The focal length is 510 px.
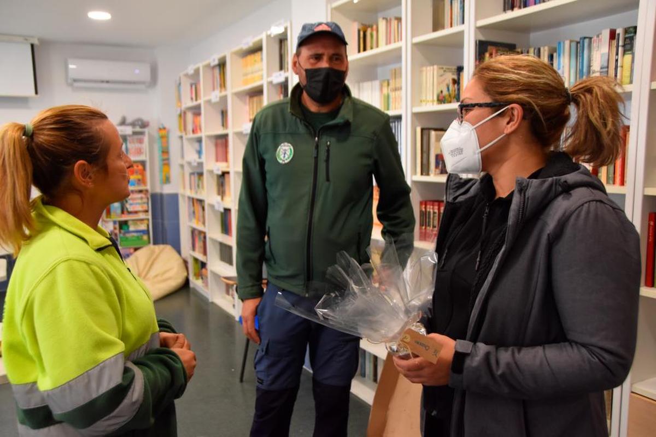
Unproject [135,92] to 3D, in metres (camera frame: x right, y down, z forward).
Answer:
(-2.50, -1.64, 6.66)

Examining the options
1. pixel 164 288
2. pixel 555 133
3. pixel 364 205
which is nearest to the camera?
pixel 555 133

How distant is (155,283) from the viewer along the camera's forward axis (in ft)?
19.5

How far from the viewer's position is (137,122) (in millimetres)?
6574

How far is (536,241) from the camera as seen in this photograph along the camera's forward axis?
1048 millimetres

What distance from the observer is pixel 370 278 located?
1.47 meters

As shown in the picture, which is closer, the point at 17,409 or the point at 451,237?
the point at 17,409

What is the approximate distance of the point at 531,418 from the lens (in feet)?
3.57

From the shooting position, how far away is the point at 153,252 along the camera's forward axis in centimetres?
636

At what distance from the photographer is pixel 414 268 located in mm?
1399

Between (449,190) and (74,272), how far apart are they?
950 mm

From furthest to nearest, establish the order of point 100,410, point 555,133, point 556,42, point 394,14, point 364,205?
point 394,14, point 556,42, point 364,205, point 555,133, point 100,410

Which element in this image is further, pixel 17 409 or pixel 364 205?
pixel 364 205

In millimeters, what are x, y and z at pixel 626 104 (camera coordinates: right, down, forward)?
(1170, -447, 2010)

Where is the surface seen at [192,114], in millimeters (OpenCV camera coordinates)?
(-1600, -1225, 6066)

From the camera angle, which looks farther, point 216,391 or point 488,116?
point 216,391

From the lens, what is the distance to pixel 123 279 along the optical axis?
45.7 inches

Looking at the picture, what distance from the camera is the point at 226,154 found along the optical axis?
523 cm

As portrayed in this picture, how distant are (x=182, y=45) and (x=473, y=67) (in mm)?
5094

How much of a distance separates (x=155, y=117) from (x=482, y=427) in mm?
6488

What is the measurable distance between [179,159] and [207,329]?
2797 mm

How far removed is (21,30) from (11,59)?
0.45 meters

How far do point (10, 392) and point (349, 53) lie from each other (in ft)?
10.3
